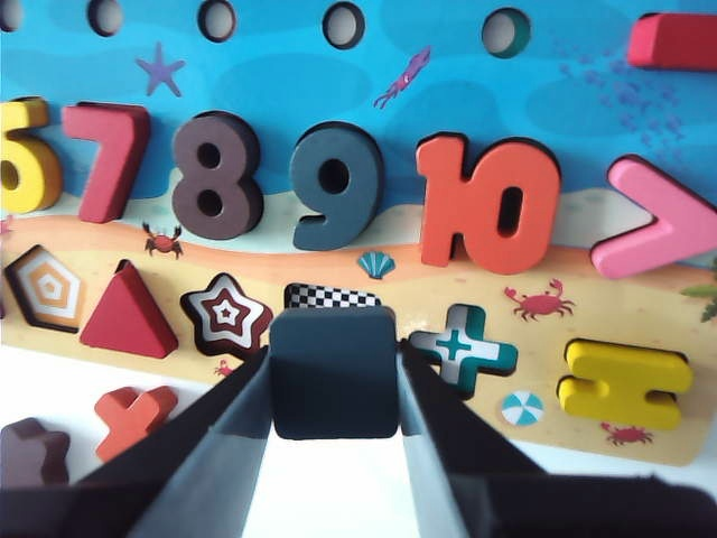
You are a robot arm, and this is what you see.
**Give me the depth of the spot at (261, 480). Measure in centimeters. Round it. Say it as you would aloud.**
twenty-two centimetres

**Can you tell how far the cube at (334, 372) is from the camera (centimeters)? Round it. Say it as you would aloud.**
eleven centimetres

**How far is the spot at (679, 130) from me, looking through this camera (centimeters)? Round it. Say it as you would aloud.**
fifteen centimetres

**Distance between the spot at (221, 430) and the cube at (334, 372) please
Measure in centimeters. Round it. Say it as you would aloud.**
four centimetres

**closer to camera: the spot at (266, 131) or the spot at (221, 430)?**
the spot at (221, 430)

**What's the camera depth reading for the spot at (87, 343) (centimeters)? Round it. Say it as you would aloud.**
twenty-one centimetres

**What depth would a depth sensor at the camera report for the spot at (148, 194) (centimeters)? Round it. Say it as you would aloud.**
nineteen centimetres

